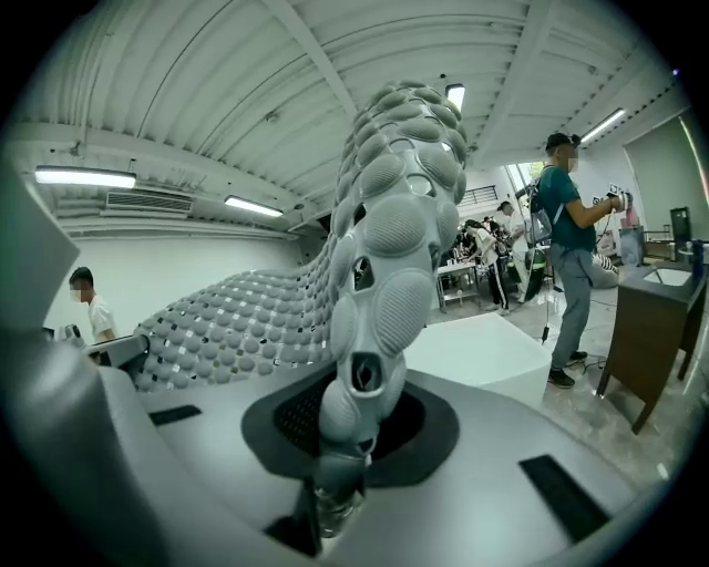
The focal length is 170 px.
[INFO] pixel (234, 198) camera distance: 1.88 m
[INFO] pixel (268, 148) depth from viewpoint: 1.61 m
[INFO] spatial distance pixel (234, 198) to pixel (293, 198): 1.26 m
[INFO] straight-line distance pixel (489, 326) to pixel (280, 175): 3.14 m
